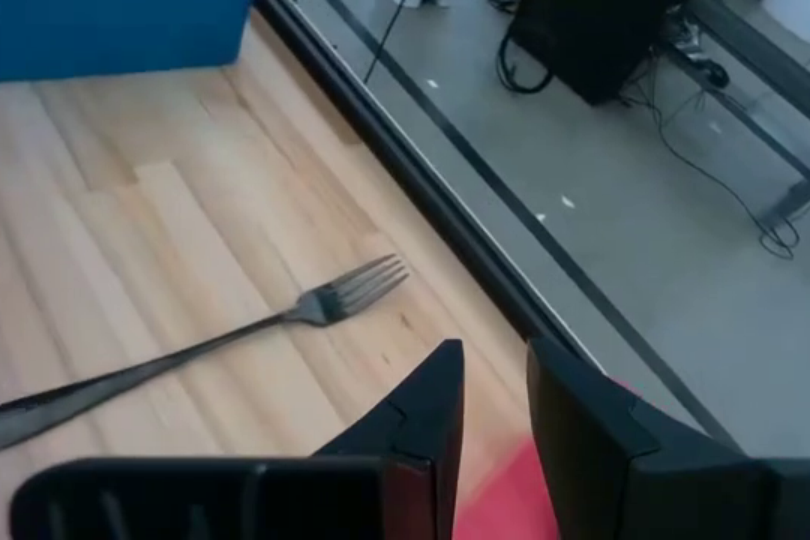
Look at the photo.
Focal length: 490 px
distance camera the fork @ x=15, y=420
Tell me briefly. 20.4 centimetres or so.
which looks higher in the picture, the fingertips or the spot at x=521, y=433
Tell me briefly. The fingertips are higher in the picture.
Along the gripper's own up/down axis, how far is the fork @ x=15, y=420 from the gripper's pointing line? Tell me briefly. That's 7.4 centimetres down, gripper frame.
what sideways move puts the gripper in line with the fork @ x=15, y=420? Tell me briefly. Maybe 19.7 centimetres to the left.
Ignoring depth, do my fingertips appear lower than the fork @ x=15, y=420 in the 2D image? No.
